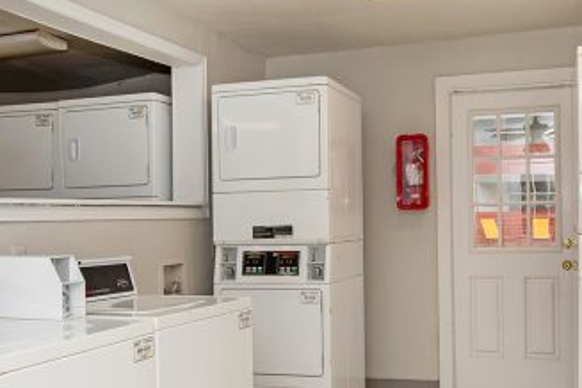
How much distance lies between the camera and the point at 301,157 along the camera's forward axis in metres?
4.13

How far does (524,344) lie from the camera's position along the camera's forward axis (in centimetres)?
475

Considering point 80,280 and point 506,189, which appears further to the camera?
point 506,189

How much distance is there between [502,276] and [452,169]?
81 centimetres

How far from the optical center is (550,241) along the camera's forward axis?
471 cm

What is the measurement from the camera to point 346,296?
437 centimetres

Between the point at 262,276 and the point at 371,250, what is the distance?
46.5 inches

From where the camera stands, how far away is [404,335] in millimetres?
5004

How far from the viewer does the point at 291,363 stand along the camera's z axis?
4.12 metres

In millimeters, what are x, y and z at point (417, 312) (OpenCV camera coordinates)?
(892, 828, 4973)

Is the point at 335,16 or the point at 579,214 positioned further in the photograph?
the point at 335,16

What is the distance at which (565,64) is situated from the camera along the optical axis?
15.2 feet

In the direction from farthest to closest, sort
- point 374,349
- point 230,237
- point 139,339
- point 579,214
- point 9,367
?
1. point 374,349
2. point 230,237
3. point 579,214
4. point 139,339
5. point 9,367

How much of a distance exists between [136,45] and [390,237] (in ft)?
7.15

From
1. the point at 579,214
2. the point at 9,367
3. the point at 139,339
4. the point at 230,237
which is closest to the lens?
the point at 9,367

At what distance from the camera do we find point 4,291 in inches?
97.9

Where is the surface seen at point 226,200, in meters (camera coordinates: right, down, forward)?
(-0.36, 0.04, 4.31)

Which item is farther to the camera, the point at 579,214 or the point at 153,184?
the point at 153,184

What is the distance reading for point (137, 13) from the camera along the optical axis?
3.89 m

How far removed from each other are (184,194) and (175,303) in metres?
1.66

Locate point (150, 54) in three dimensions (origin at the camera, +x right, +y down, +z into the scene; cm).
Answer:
(-76, -77, 414)

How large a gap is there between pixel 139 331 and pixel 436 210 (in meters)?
3.03

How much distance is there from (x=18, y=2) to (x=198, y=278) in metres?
1.94
